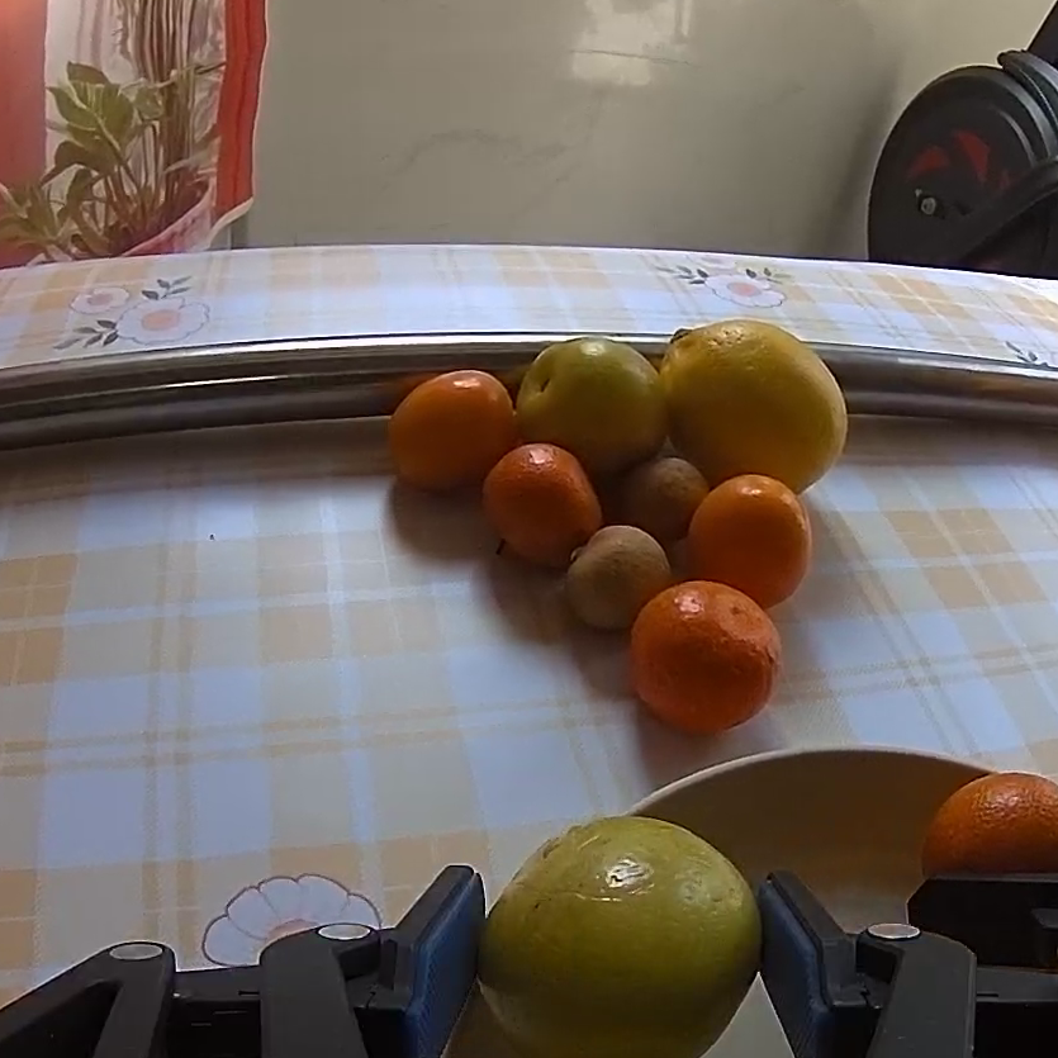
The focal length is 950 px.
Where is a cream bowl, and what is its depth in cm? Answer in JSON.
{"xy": [760, 786], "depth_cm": 20.5}
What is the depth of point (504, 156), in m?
1.258
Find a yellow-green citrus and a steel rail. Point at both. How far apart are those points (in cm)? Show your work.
Yellow-green citrus: at (621, 969), depth ≈ 12.4 cm
Steel rail: at (0, 418), depth ≈ 25.0 cm
Difference in the image plane ≈ 23.2 cm
Depth difference = 25.0 - 12.4 = 12.6 cm
Distance = √(difference in the image plane² + depth difference²) = √(23.2² + 12.6²) = 26.4 cm
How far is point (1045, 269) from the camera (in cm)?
103.0
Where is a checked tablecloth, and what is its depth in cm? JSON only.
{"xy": [0, 634], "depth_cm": 21.9}
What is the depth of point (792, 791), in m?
0.208
